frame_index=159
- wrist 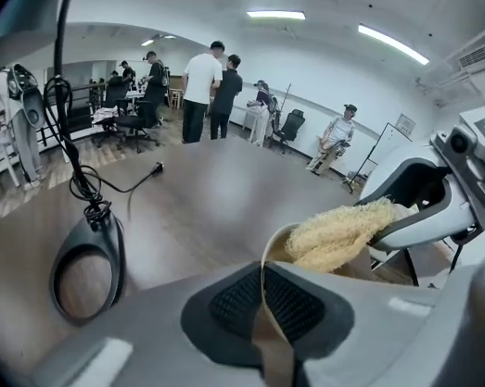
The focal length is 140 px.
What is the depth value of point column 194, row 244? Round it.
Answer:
About 24 centimeters.
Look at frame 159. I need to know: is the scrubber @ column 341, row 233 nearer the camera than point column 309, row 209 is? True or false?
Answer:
True.
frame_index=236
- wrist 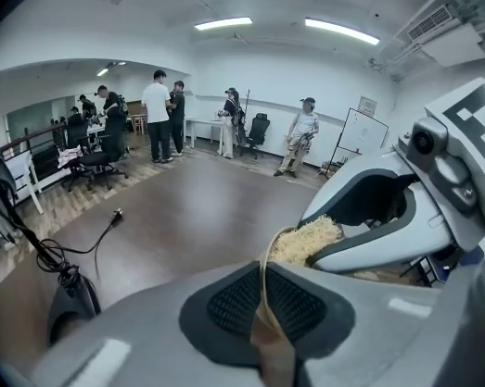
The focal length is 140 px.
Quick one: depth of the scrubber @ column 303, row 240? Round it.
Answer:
About 9 centimeters.
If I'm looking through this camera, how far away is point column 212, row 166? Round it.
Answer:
About 75 centimeters.
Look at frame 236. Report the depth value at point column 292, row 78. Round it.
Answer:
About 265 centimeters.
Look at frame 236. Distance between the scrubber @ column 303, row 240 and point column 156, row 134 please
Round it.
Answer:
About 308 centimeters.
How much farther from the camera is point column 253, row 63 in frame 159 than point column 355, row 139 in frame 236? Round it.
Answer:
74 centimeters.
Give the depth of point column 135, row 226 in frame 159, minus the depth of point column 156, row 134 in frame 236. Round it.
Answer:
-215 centimeters.
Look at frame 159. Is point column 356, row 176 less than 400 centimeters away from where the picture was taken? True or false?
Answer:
True.
